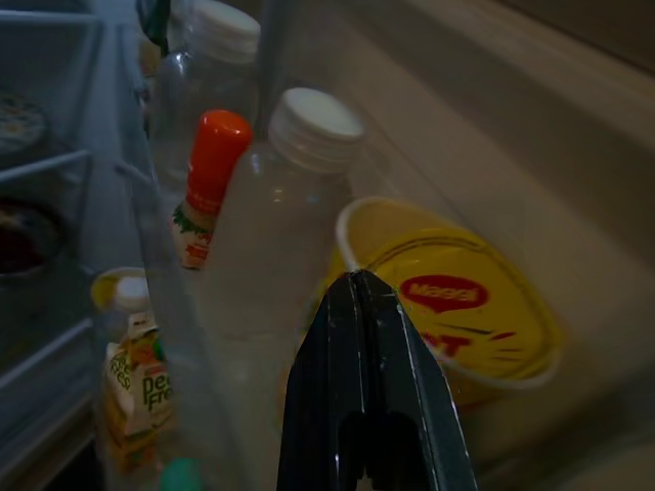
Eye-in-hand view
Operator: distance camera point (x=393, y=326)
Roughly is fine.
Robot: Approx. 79 mm.
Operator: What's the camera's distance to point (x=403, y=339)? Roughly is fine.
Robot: Approx. 76 mm.
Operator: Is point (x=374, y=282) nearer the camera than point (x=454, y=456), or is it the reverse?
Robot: Point (x=454, y=456).
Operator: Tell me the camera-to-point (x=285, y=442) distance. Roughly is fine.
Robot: Approx. 68 mm.
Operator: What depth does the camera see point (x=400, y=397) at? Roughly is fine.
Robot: Approx. 67 mm.
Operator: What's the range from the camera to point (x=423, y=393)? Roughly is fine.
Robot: Approx. 68 mm.
